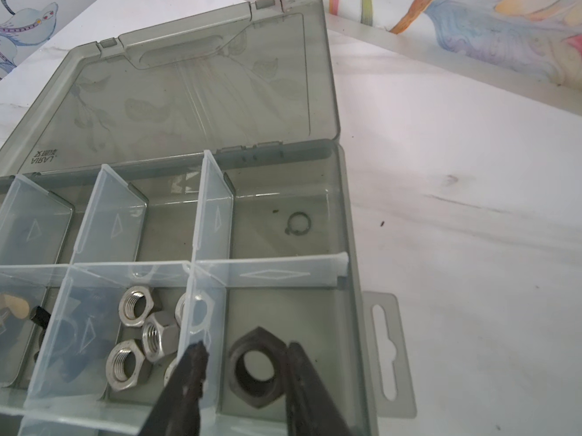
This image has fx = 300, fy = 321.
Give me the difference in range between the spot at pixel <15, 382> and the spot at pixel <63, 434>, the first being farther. About 38 millimeters further away.
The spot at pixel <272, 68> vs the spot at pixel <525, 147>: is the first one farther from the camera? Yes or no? yes
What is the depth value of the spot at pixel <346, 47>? I'd say 261 millimeters.
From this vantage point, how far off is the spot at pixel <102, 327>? The depth is 168 millimeters.
